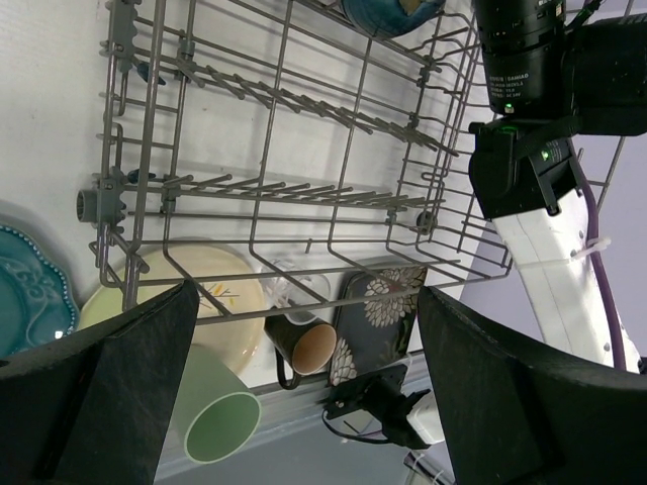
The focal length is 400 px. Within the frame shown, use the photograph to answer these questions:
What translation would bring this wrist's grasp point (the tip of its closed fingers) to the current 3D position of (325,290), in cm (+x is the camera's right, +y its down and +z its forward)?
(1.0, 4.7, 41.4)

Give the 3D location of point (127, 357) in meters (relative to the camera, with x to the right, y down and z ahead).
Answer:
(-0.048, 0.028, 0.097)

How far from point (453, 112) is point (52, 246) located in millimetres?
518

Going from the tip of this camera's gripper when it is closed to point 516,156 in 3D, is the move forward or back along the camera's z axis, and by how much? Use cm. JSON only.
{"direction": "forward", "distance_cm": 14.8}

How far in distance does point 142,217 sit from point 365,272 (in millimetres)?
406

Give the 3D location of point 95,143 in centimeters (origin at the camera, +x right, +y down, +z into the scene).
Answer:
(-18.7, -8.3, 32.3)

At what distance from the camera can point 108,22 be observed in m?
0.301

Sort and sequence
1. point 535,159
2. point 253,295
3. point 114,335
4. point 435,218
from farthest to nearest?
point 435,218 > point 253,295 > point 535,159 > point 114,335

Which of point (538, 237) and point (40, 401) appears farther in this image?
point (538, 237)

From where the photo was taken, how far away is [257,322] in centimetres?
49.0

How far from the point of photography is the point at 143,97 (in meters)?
0.332

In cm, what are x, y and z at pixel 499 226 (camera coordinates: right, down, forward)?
(15.1, -1.6, 33.5)

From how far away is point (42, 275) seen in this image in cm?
31.3

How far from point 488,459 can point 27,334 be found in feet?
1.224

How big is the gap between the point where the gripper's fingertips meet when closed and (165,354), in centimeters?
5.4

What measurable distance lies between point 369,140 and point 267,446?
0.468 metres

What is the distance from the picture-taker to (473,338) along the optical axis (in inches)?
3.71

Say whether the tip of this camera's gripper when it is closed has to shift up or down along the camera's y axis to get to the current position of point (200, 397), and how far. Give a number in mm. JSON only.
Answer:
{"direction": "down", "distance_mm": 120}

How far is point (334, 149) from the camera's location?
478 mm

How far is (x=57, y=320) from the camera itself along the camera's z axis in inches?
13.07

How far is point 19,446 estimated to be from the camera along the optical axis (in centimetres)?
6.4

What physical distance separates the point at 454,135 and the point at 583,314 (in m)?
0.350

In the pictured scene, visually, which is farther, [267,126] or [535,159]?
[267,126]

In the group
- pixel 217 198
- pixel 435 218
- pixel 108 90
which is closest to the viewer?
pixel 108 90

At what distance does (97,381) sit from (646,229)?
0.828 meters

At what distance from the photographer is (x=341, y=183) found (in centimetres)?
49.5

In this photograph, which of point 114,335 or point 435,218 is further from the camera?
point 435,218
